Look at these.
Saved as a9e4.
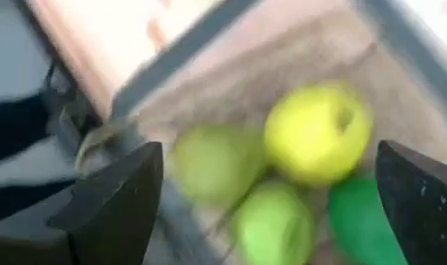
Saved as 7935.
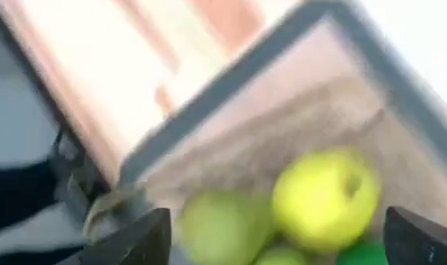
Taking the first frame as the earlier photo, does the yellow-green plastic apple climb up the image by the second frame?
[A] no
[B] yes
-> [A] no
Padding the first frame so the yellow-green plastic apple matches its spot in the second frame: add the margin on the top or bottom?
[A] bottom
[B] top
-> [B] top
